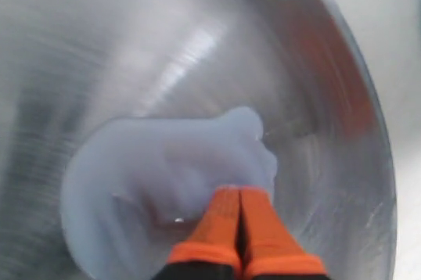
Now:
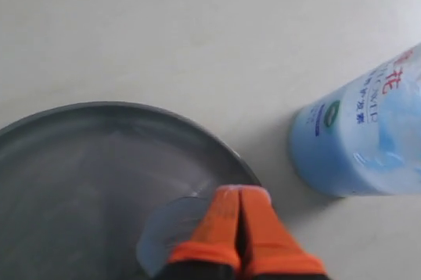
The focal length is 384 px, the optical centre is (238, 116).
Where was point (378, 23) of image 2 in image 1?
out of view
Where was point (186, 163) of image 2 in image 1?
[188, 1]
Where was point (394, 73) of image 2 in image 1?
out of view
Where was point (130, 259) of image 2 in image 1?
[35, 255]
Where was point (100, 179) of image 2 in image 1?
out of view
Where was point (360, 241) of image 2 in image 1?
out of view
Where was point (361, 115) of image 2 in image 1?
out of view
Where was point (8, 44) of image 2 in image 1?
out of view
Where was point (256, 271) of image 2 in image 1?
on the gripper
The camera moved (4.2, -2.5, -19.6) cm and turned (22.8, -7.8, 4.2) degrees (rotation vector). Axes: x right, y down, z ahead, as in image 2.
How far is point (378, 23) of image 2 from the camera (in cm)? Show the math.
In image 1: out of view, so can't triangulate
Depth ≈ 39.1 cm
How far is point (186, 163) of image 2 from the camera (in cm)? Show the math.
In image 1: (188, 1)
Lens distortion: small
Corrected for the turn = (188, 1) rotated by (-22.8, 7.8, -4.2) degrees = (240, 160)
Disparity in x = 240 - 186 = 54 px
Pixels from centre = 240 - 238 = 2 px
Depth = (focal length × move right - pixels from centre × move ahead) / disparity = (384 × 4.2 - 2 × (-19.6)) / 54 = (1612.8 - (-39.2)) / 54 = 1652 / 54 = 30.6 cm
